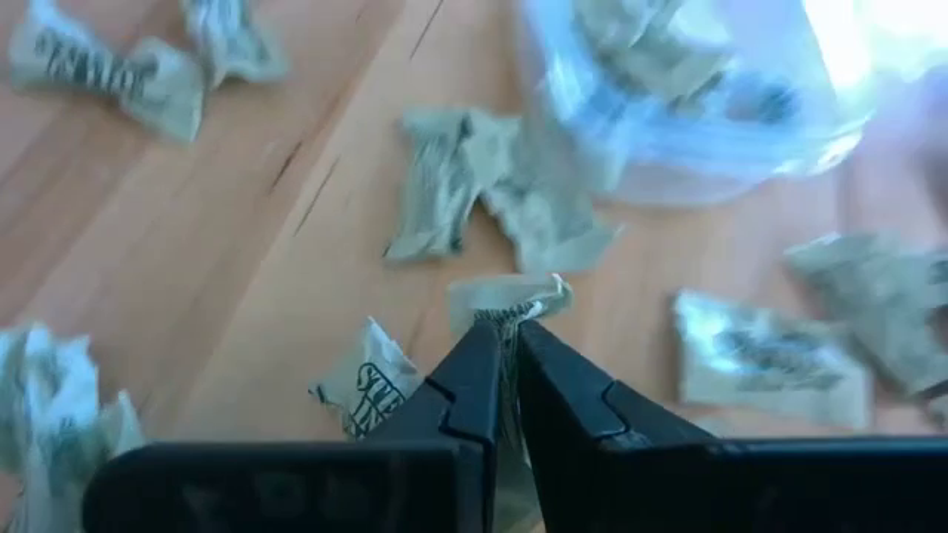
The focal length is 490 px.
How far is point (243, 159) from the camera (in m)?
0.141
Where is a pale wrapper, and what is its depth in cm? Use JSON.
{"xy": [242, 52], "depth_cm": 14.6}
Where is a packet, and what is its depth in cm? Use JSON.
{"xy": [768, 361], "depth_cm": 14.1}
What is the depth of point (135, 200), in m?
0.130
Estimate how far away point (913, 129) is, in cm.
20.5
